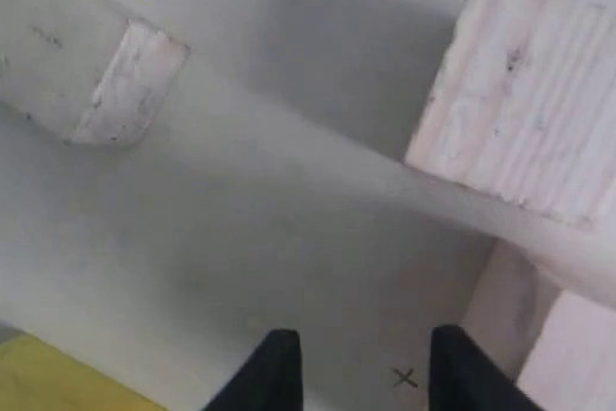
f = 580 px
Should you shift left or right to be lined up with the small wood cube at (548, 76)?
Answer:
Right
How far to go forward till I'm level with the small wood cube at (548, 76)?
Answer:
37 millimetres
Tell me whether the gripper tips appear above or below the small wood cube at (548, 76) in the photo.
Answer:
Below
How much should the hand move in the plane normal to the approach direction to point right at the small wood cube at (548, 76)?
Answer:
Right: 43 millimetres; up: 55 millimetres
